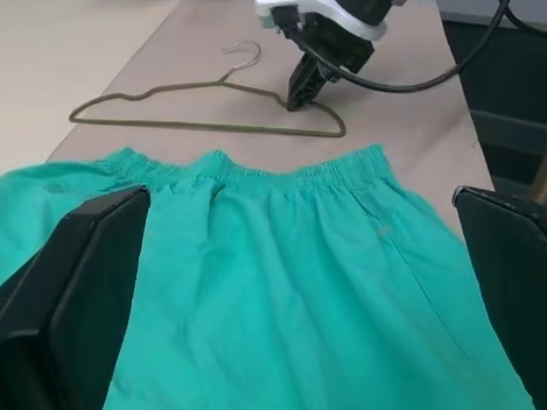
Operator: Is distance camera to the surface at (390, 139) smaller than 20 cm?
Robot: No.
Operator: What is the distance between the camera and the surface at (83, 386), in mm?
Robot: 70 mm.
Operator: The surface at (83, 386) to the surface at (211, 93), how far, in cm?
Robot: 43.4 cm.
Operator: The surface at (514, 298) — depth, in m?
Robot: 0.084 m.
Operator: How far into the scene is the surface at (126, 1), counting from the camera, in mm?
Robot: 720 mm.
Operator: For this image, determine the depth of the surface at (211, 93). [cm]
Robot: 47.7 cm.
